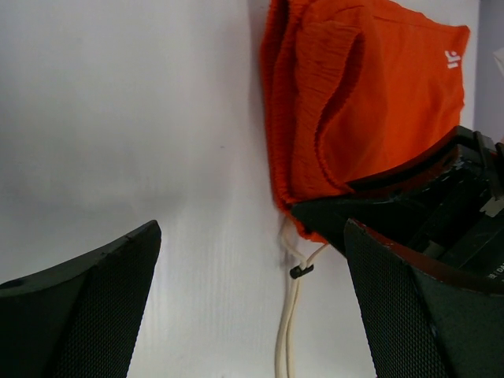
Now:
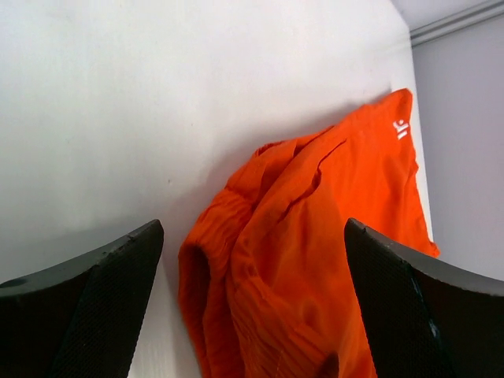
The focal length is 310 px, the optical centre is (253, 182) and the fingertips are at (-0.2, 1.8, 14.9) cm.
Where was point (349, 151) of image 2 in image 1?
[397, 35]
